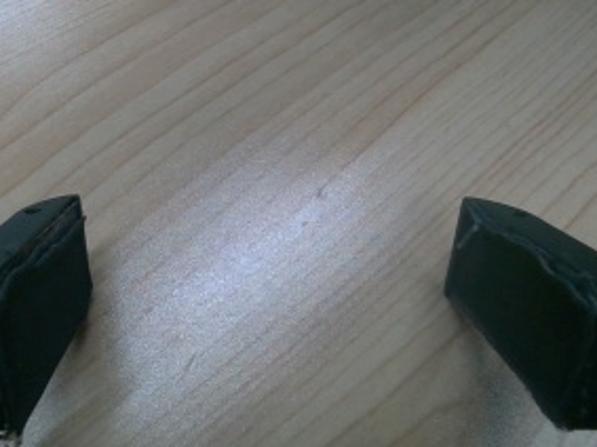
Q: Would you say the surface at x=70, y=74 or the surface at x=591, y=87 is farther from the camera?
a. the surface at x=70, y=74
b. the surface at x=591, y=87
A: b
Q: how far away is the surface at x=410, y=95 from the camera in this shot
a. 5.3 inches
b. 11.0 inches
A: a
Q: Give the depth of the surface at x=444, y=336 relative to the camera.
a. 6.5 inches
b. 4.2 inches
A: b
